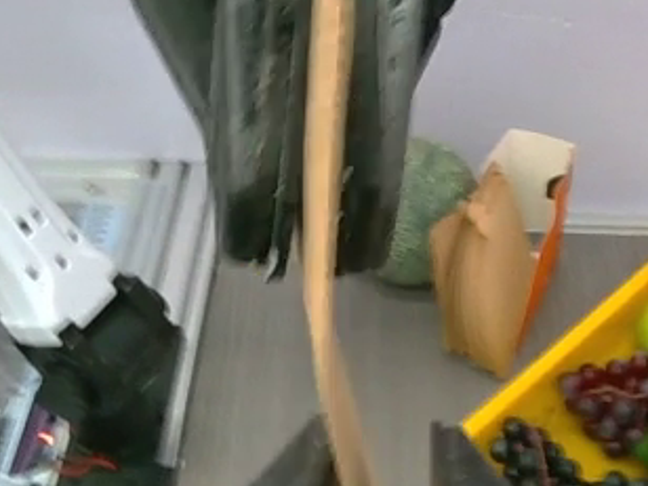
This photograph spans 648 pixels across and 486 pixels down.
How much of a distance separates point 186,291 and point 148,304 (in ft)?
0.604

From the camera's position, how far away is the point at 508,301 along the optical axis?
62.9 cm

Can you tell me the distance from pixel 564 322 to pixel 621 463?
0.143m

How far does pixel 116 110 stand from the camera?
2.652 feet

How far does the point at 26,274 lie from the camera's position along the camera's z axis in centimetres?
47.8

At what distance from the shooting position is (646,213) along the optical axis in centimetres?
78.4

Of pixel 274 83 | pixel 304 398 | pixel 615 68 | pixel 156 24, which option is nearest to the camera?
pixel 274 83

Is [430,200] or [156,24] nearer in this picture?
[156,24]

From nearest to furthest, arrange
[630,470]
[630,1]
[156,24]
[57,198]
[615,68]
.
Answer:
1. [156,24]
2. [630,470]
3. [630,1]
4. [615,68]
5. [57,198]

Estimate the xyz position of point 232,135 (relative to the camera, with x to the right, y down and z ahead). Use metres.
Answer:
(-0.010, -0.012, 0.096)

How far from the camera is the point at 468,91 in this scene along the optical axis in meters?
0.757

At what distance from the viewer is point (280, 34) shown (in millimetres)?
97

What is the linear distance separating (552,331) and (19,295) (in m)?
0.415

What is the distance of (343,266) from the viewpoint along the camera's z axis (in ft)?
0.334

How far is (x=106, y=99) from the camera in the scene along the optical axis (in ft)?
2.630

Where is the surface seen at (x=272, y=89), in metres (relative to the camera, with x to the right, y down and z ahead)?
(-0.006, -0.017, 0.096)

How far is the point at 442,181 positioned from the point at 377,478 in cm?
23.4

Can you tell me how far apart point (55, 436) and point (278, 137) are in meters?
0.585

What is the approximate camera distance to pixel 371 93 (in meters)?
0.098

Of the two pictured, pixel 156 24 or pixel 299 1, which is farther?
pixel 156 24

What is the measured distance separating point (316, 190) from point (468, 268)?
1.796 feet

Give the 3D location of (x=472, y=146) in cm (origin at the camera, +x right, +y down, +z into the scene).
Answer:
(14.3, -9.2, 79.7)

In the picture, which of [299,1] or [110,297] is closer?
[299,1]
